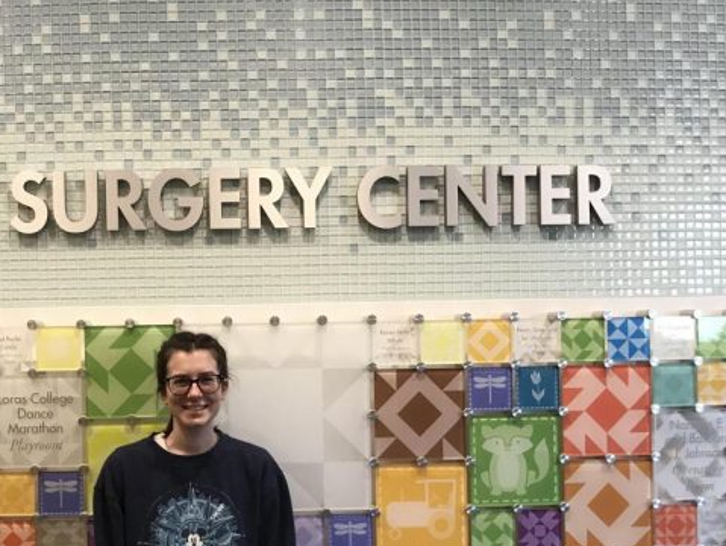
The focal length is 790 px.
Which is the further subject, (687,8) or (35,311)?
(687,8)

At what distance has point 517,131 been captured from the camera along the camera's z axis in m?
2.43

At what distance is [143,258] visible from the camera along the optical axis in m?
2.24

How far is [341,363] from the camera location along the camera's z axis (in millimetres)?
2260

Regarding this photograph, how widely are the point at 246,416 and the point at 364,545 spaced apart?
1.64 feet

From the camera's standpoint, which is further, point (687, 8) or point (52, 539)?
point (687, 8)

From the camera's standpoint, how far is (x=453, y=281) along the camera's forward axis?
2.36 metres

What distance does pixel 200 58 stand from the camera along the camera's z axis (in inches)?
91.3

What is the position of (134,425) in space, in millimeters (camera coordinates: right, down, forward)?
(-646, 429, 2140)

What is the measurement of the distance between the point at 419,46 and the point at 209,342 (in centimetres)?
112

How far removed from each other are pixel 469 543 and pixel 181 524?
877 millimetres

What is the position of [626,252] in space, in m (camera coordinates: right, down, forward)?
(0.77, -0.05, 2.45)

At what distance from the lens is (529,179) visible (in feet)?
7.94

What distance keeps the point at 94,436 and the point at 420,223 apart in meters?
1.11

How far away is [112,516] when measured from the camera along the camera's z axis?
1.78m

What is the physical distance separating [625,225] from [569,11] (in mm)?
646

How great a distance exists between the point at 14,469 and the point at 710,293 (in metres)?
2.10

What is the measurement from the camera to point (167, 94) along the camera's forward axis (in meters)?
2.30

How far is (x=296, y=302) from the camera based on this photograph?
227 centimetres

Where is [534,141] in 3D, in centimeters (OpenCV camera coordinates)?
(49, -37, 244)
